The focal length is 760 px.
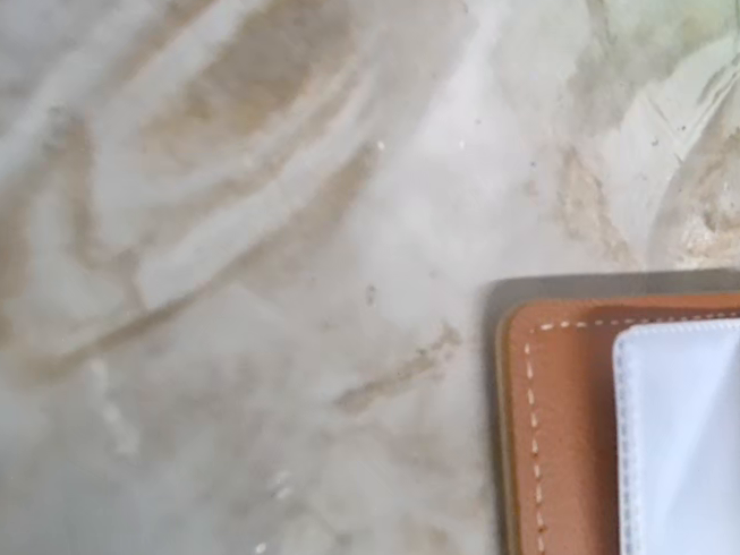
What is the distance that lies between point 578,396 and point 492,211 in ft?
0.087

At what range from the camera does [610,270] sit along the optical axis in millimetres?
112

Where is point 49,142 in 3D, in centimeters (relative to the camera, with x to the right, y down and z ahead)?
(-2.8, -1.1, 8.0)

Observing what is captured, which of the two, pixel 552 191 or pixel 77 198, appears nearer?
pixel 77 198

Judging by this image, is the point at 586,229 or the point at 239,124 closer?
the point at 239,124

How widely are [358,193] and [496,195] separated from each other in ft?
0.068

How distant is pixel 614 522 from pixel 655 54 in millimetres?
73

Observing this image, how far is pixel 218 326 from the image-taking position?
0.085 meters

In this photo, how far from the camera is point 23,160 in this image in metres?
0.079

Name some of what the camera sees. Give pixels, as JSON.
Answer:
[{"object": "clear sleeve", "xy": [736, 534]}]

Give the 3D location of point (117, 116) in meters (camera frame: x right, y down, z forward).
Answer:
(-0.023, -0.014, 0.083)

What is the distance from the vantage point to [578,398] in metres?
0.100

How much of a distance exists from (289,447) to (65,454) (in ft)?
0.068

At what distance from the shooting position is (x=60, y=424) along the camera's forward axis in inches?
3.05

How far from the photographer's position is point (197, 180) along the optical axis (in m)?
0.085

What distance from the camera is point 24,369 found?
0.252ft

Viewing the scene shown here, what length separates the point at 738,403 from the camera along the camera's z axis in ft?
0.351
